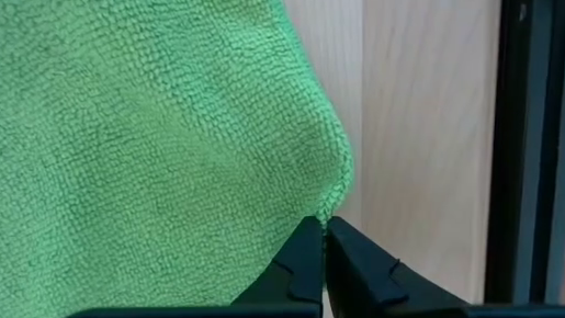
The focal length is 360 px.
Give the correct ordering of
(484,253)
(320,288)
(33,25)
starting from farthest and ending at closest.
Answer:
(484,253)
(33,25)
(320,288)

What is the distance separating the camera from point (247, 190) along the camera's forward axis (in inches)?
4.47

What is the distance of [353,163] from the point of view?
0.11m

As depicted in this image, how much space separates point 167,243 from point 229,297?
1.07 inches

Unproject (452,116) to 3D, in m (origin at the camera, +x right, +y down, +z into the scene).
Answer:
(0.058, -0.014, 0.120)

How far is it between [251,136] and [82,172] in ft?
0.18

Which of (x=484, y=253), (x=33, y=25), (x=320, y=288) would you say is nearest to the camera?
(x=320, y=288)

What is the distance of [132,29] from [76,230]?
0.07 m

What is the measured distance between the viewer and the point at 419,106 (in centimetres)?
11.9

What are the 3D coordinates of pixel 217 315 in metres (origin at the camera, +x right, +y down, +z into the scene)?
(-0.006, 0.015, 0.034)

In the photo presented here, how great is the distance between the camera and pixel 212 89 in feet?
0.35

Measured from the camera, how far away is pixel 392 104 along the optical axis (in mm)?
118

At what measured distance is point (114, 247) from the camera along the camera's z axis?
0.11 m

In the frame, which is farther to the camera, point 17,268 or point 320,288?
point 17,268

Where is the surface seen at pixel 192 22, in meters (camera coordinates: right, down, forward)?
(-0.027, -0.040, 0.107)

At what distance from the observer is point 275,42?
108 mm

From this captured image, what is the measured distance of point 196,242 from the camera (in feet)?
0.38

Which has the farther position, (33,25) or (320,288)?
(33,25)

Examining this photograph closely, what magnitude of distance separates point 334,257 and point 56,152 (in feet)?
0.29

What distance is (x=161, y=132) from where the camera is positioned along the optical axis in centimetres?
11.0

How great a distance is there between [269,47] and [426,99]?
2.16 inches

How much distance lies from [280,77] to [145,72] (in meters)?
0.04
